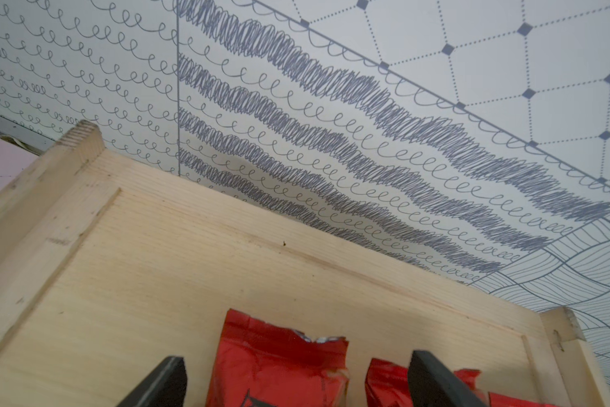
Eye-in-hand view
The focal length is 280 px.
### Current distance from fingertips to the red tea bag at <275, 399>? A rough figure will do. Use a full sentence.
The straight-line distance between the gripper tips and the red tea bag at <275, 399> is 1 cm.

